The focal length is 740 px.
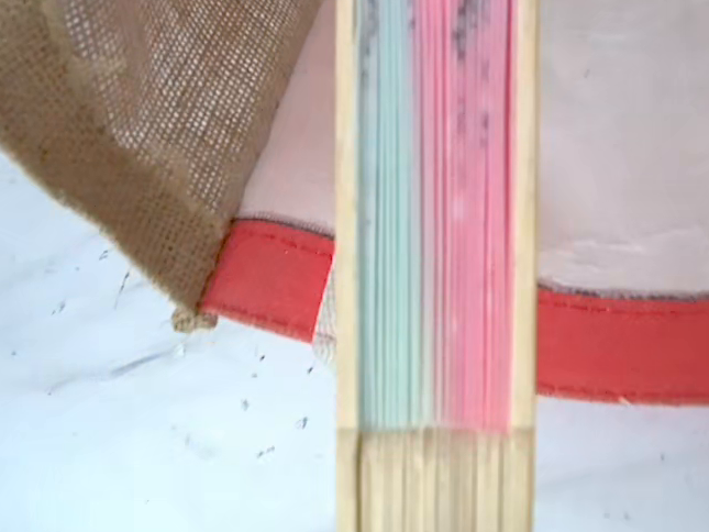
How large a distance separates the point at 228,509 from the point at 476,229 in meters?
0.25

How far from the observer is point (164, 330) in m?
0.34

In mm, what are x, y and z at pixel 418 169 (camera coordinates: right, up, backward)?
(7, 10, -79)

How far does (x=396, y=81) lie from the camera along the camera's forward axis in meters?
0.08

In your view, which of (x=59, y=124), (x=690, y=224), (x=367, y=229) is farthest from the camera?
(x=690, y=224)

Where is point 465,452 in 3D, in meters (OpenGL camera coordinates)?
(0.012, -0.018, -0.078)

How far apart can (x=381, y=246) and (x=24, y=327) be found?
36.3 centimetres

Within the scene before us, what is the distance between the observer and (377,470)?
0.260 feet

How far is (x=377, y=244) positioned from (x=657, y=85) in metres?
0.21

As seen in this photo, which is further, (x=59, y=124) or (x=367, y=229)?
(x=59, y=124)

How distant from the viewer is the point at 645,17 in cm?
25.8

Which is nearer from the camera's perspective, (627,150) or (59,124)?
(59,124)

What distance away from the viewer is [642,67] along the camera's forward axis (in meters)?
0.25

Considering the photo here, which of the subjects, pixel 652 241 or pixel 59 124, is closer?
pixel 59 124

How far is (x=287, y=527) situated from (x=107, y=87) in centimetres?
15.9

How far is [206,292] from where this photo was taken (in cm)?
26.1

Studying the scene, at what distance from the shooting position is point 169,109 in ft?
0.80

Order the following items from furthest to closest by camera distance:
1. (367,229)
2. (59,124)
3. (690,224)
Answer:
(690,224)
(59,124)
(367,229)

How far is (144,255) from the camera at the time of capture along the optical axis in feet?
0.76

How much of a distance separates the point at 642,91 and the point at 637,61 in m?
0.01

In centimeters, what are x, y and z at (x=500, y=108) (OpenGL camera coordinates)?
(1.6, 1.6, -7.7)

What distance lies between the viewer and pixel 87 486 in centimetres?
34.3

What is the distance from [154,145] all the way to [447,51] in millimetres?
175
